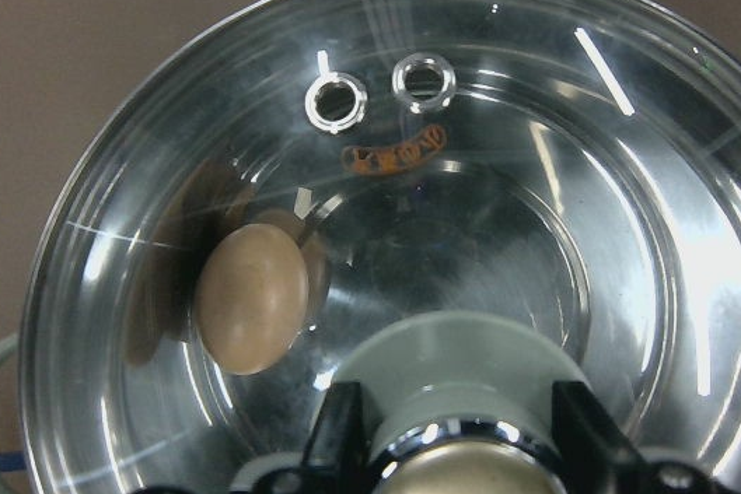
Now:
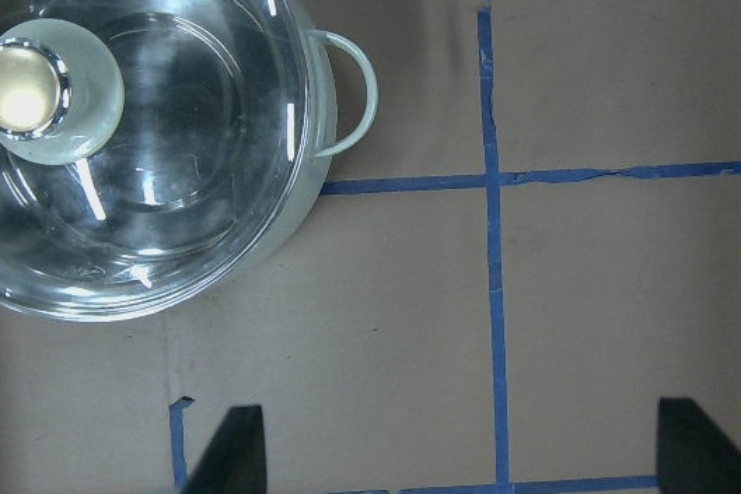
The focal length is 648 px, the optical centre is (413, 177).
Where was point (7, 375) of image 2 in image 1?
out of view
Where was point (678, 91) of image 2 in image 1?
out of view
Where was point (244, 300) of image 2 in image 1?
out of view
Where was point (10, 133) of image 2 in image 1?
out of view
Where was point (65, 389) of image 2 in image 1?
out of view
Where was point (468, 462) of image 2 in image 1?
out of view
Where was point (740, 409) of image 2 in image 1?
out of view
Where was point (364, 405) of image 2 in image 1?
out of view
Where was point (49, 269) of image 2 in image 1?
out of view
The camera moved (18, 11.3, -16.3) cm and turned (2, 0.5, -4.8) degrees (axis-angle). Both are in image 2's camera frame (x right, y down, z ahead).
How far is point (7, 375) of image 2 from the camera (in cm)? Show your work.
Same point in image 1: out of view, so can't triangulate
Depth by eye ≈ 48.4 cm
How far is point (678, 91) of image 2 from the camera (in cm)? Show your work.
Same point in image 1: out of view, so can't triangulate
Depth by eye ≈ 48.4 cm
